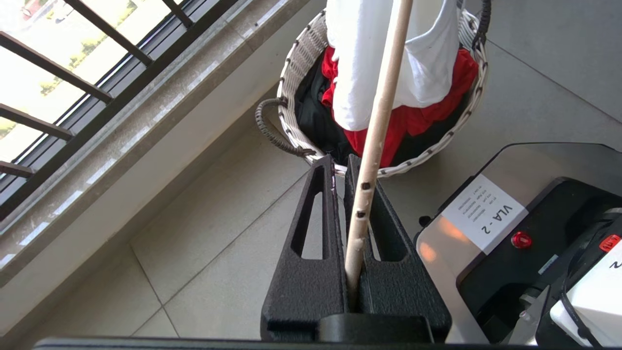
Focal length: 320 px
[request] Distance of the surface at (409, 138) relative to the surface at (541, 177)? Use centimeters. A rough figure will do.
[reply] Looks like 23 cm.
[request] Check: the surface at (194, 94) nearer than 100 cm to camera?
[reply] Yep
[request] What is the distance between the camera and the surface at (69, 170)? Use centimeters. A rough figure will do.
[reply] It's roughly 78 cm from the lens.
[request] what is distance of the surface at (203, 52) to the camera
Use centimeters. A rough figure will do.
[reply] Estimated at 78 cm.
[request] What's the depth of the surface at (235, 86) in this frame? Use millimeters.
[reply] 836 mm from the camera.
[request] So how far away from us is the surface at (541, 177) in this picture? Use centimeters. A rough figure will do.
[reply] It's 54 cm away.
